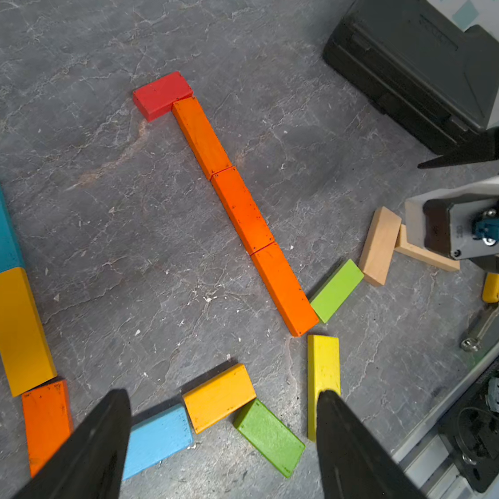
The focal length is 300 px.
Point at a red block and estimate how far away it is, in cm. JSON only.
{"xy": [156, 97], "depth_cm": 32.5}
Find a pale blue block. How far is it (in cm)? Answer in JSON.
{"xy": [161, 437], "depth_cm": 24.0}
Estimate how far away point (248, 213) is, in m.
0.315
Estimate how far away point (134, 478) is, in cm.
23.9
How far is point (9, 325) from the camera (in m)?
0.234
